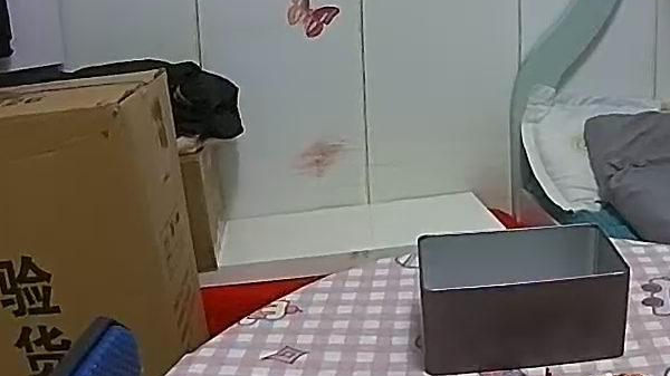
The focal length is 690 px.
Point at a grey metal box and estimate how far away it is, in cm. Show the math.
Pixel: (519, 295)
Edges: (421, 306), (628, 290)
Span in pixels = √((628 − 421)² + (306 − 290)²) = 208 px
Actual span ≈ 13.9 cm
Depth = focal length × actual span / span in pixels = 690 × 13.9 / 208 = 46.1 cm
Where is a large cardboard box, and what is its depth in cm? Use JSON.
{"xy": [41, 204], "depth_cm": 89.5}
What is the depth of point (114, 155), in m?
0.898
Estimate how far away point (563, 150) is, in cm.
161.0
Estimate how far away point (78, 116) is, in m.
0.873
